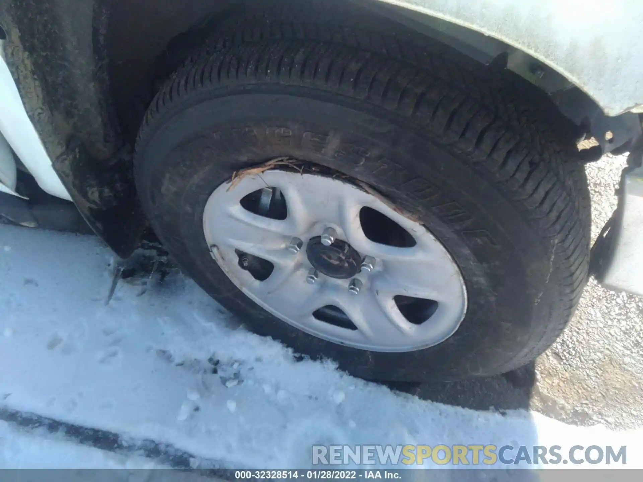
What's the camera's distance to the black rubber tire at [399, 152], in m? 1.11
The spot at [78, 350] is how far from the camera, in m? 1.51
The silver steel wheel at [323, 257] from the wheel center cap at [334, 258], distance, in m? 0.02
